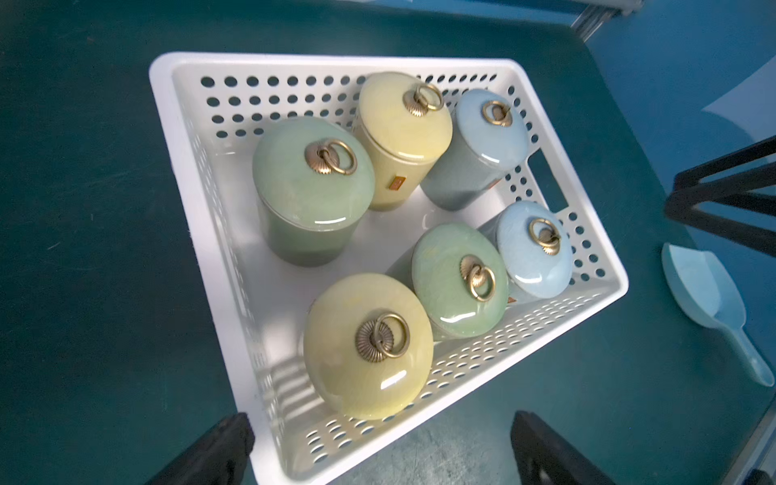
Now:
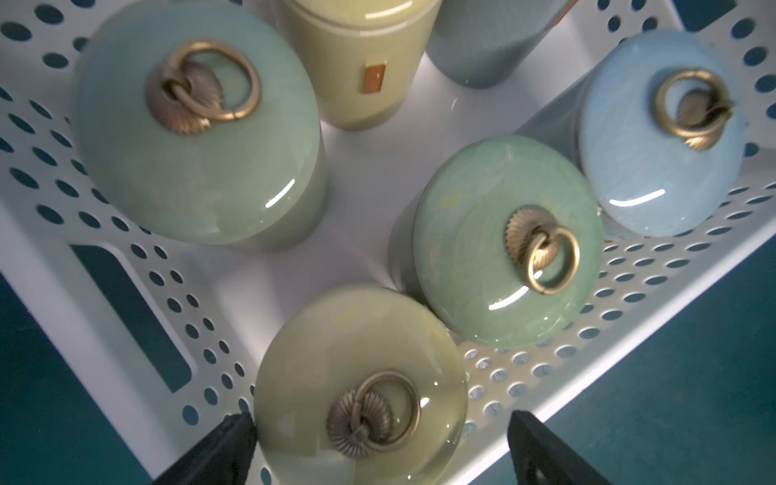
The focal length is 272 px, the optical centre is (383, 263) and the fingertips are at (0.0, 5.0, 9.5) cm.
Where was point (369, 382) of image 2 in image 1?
[383, 318]
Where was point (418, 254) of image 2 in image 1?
[414, 265]
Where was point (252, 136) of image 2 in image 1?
[346, 183]
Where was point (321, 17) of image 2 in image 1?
[381, 146]
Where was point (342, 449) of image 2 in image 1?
[364, 353]
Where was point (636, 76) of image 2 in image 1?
[521, 215]
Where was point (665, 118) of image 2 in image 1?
[534, 236]
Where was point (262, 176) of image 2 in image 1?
[342, 204]
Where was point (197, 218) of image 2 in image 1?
[308, 210]
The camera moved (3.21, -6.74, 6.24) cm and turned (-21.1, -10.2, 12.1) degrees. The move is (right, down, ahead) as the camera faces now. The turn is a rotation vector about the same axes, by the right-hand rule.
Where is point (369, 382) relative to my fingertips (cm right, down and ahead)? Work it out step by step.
In image 1: (383, 318)
Lens distortion: small
Corrected for the turn = (383, 318) rotated by (21.1, 10.2, -12.1) degrees = (433, 211)
Shift in y = 211 - 382 = -171 px
Pixels from centre = 211 - 263 = -52 px
Depth = (focal length * move down - pixels from centre * move ahead) / shift = (272 * (-6.74) - (-52) * 6.24) / (-171) = (-1833.28 - (-324.48)) / (-171) = -1508.8 / (-171) = 8.8 cm
Right of the camera ≈ -0.4 cm
Down from the camera ≈ 3.6 cm
Offset = (right, down, depth) - fingertips = (-0.4, 3.6, 8.8) - (0.0, 5.0, 9.5) = (-0.4, -1.4, -0.7) cm
Between the fingers? maybe
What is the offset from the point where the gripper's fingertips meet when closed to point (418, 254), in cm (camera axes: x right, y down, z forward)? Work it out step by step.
In image 1: (414, 265)
Lens distortion: small
Corrected for the turn = (414, 265) rotated by (21.1, 10.2, -12.1) degrees = (457, 146)
Shift in y = 146 - 254 = -108 px
Pixels from centre = 146 - 263 = -117 px
Depth = (focal length * move down - pixels from centre * move ahead) / shift = (272 * (-6.74) - (-117) * 6.24) / (-108) = (-1833.28 - (-730.08)) / (-108) = -1103.2 / (-108) = 10.2 cm
Right of the camera = (x - centre x) * depth / focal length = (418 - 383) * 10.2 / 272 = 1.3 cm
Down from the camera = (y - centre y) * depth / focal length = (254 - 263) * 10.2 / 272 = -0.3 cm
Offset = (right, down, depth) - fingertips = (1.3, -0.3, 10.2) - (0.0, 5.0, 9.5) = (1.3, -5.3, 0.7) cm
Between the fingers? no
